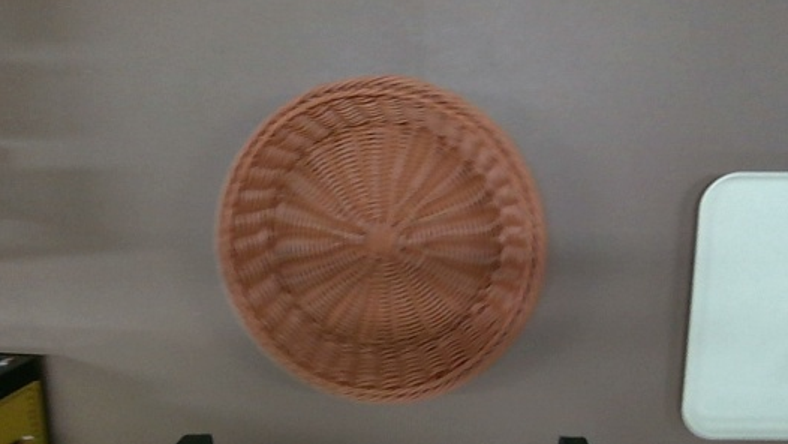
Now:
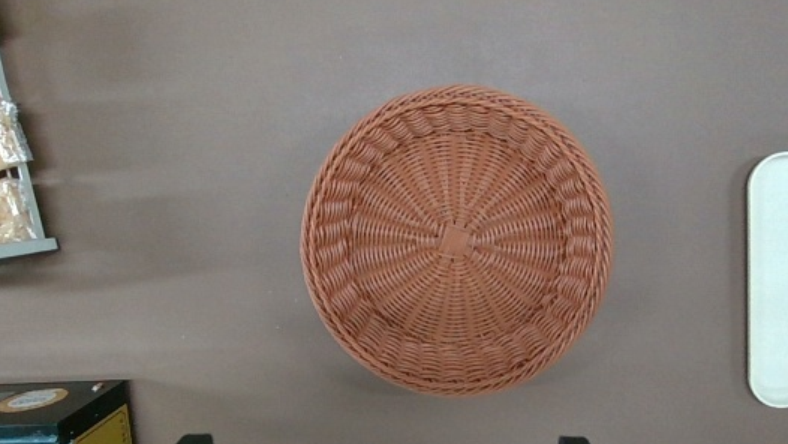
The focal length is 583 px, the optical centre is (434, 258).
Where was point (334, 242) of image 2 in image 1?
[255, 232]
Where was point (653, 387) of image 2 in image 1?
[583, 407]
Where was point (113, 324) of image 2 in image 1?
[27, 297]
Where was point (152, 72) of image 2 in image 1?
[72, 34]
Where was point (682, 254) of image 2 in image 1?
[624, 271]
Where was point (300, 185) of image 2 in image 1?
[225, 167]
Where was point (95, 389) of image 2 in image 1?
[2, 363]
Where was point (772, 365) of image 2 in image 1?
[708, 394]
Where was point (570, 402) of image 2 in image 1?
[495, 415]
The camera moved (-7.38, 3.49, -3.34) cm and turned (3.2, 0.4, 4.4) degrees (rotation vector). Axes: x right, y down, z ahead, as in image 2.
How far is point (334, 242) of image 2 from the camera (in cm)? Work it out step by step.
In image 1: (255, 232)
Lens distortion: small
Corrected for the turn = (255, 232) rotated by (-3.2, -0.4, -4.4) degrees = (250, 279)
Disparity in x = 250 - 334 = -84 px
Pixels from centre = 250 - 434 = -184 px
Depth = (focal length * move right - pixels from centre * move ahead) / disparity = (583 * (-7.38) - (-184) * (-3.34)) / (-84) = (-4302.54 - 614.56) / (-84) = -4917.1 / (-84) = 58.5 cm
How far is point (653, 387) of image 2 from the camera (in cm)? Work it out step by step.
In image 1: (583, 407)
Lens distortion: small
Corrected for the turn = (583, 407) rotated by (-3.2, -0.4, -4.4) degrees = (593, 430)
Disparity in x = 593 - 653 = -60 px
Pixels from centre = 593 - 434 = 159 px
Depth = (focal length * move right - pixels from centre * move ahead) / disparity = (583 * (-7.38) - 159 * (-3.34)) / (-60) = (-4302.54 - (-531.06)) / (-60) = -3771.48 / (-60) = 62.9 cm
